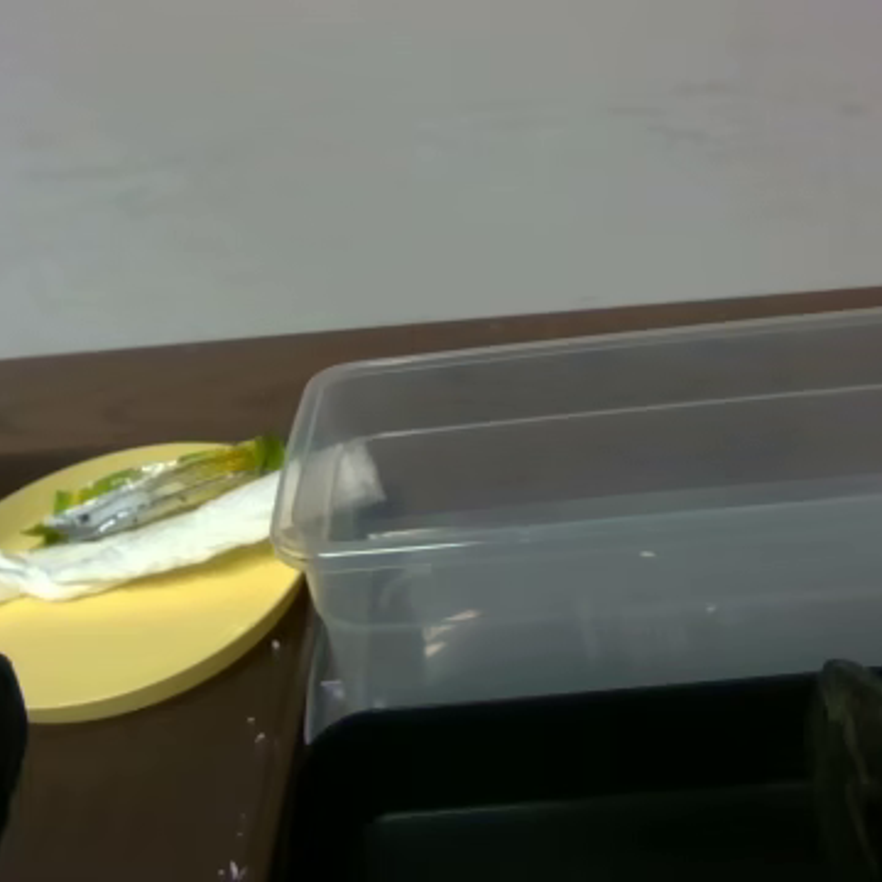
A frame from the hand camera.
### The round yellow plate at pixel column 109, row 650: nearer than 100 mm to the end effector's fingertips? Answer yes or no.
No.

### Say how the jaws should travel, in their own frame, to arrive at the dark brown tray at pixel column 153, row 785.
Left by 90 mm, down by 157 mm and forward by 131 mm.

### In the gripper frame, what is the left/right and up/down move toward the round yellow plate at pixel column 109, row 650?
Left by 128 mm and down by 153 mm.

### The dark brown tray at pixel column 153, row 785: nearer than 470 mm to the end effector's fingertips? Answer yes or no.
Yes.

